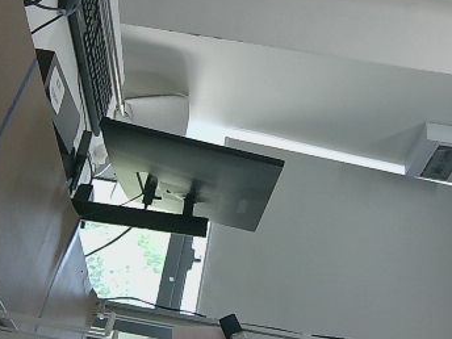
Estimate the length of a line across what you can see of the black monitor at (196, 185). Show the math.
True size ≈ 31.1 cm
Edge pixels: (114, 172), (269, 197)
Size in pixels = √((269 - 114)² + (197 - 172)²) = 157 px
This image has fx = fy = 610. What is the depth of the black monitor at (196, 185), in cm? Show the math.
Distance = focal length · true size / size in pixels = 610 · 31.1 / 157 = 120.8 cm
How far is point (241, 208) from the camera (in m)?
1.26
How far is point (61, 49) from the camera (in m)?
1.18
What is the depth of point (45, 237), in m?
0.93
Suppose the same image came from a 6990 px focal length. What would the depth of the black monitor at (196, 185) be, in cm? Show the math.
Distance = focal length · true size / size in pixels = 6990 · 31.1 / 157 = 1384.6 cm
